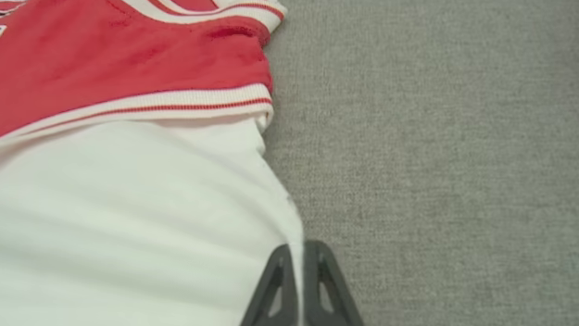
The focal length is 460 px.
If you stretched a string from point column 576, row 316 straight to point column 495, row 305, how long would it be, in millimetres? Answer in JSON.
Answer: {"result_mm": 22}
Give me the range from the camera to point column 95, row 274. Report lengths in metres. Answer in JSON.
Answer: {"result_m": 0.137}
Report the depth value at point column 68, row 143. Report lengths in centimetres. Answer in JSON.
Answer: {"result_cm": 16.4}
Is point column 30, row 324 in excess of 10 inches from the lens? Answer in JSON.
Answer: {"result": false}
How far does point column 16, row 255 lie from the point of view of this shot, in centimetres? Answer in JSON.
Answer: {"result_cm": 14.2}
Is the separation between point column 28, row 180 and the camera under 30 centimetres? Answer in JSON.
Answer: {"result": true}
